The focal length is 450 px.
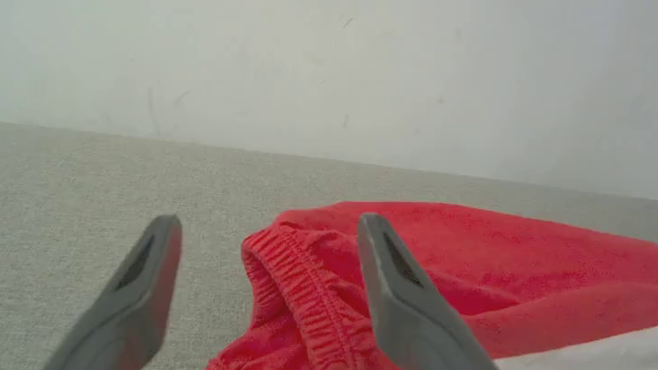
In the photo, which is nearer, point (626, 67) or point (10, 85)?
point (10, 85)

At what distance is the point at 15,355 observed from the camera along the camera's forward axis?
19.8 centimetres

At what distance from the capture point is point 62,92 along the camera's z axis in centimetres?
55.8

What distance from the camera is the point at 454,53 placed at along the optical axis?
607 mm

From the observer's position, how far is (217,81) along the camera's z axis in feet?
1.907

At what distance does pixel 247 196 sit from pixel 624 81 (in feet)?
1.926

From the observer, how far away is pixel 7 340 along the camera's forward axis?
205 millimetres

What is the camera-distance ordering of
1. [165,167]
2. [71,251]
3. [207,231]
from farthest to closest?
1. [165,167]
2. [207,231]
3. [71,251]

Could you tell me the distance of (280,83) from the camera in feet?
1.950

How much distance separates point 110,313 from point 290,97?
551 mm

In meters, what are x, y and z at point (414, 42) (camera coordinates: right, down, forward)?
(0.109, -0.185, 0.592)

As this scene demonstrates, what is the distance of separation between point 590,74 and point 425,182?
351 mm

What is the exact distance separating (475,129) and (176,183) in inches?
18.19

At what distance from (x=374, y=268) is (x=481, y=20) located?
577 millimetres

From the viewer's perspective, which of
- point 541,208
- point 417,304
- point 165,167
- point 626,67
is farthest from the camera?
point 626,67

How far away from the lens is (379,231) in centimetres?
10.1

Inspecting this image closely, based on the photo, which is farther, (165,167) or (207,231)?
(165,167)

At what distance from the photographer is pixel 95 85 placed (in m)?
0.561

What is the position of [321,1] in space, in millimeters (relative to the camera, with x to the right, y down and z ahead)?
(-10, -225, 550)

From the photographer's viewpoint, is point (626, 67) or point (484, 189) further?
point (626, 67)

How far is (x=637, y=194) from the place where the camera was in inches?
30.03

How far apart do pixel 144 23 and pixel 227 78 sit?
122 millimetres

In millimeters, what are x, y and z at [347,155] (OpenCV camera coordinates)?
(25, -43, 662)
